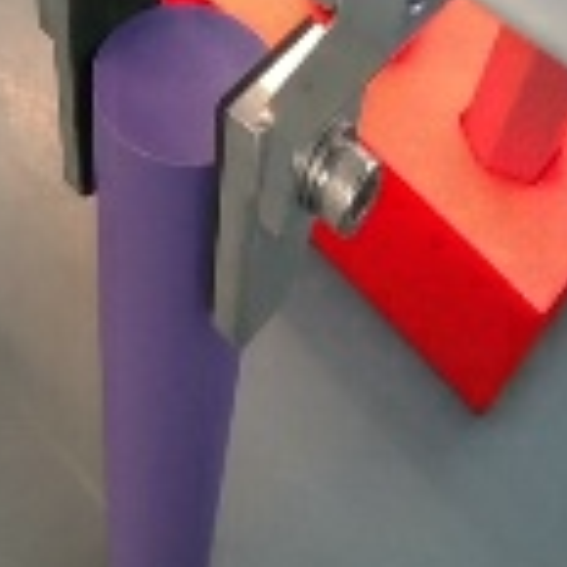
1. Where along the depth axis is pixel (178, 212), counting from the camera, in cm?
13.9 cm.
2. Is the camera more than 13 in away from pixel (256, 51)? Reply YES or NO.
NO.
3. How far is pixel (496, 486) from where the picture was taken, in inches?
11.2 in.
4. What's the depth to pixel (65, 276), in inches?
11.4 in.
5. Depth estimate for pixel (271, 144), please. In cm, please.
12.1 cm.
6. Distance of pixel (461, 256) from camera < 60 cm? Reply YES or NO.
YES.
